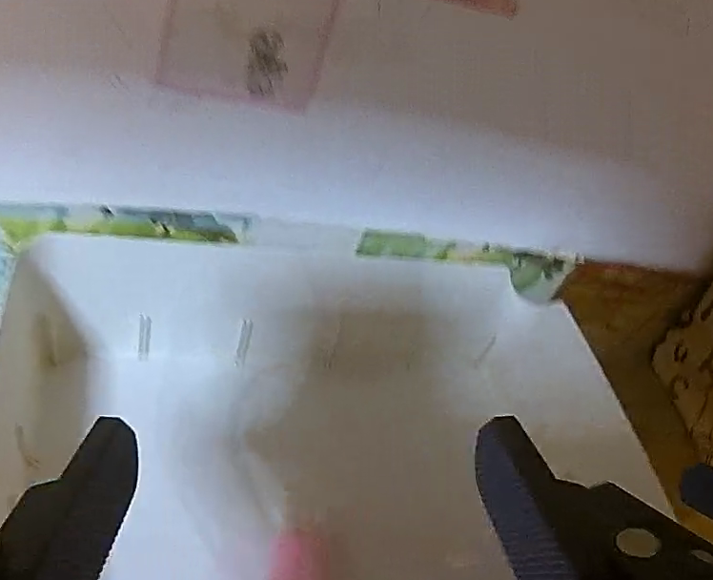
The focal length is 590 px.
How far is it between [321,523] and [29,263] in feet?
0.654

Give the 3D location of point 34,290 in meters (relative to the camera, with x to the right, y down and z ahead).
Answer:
(-0.161, 0.001, 0.262)

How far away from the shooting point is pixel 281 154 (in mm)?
270

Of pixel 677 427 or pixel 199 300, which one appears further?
pixel 677 427

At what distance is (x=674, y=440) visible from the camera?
42.1 cm

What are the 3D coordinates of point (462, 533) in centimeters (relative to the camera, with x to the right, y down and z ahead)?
(6.2, 13.8, 30.9)

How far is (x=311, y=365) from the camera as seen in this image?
14.36 inches

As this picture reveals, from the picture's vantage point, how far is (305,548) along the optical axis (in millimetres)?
276

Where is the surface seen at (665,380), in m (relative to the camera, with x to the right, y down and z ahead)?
(0.273, 0.080, 0.461)

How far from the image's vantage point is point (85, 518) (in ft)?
0.275

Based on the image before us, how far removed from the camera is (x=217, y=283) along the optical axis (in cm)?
30.6

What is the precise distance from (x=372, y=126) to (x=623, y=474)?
0.223 m

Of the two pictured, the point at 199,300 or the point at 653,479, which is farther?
the point at 199,300

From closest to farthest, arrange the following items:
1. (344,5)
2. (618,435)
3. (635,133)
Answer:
1. (344,5)
2. (618,435)
3. (635,133)

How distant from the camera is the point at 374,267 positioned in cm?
32.7

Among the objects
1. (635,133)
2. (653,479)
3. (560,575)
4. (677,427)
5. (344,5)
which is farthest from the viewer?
(677,427)

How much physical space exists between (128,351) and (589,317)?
330mm

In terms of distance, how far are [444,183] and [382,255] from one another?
0.054 m

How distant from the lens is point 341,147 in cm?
27.6

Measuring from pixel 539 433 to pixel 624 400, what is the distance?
0.135m

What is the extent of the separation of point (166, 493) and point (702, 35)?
387 mm

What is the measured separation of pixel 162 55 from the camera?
22.2 cm

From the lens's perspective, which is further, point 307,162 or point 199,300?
point 199,300
